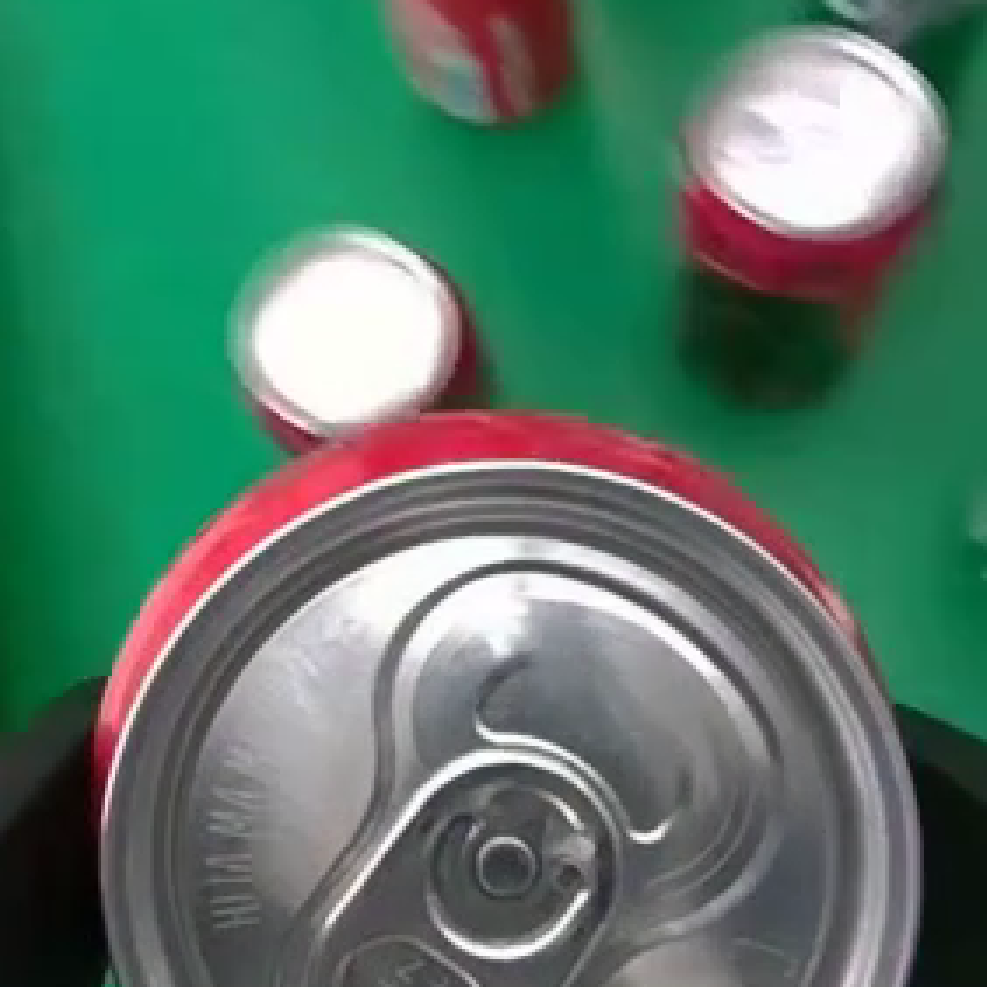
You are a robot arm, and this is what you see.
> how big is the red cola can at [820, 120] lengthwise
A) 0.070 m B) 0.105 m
B)
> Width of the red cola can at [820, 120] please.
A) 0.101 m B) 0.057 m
B)
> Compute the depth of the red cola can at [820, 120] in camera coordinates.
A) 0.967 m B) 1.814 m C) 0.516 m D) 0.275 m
D)
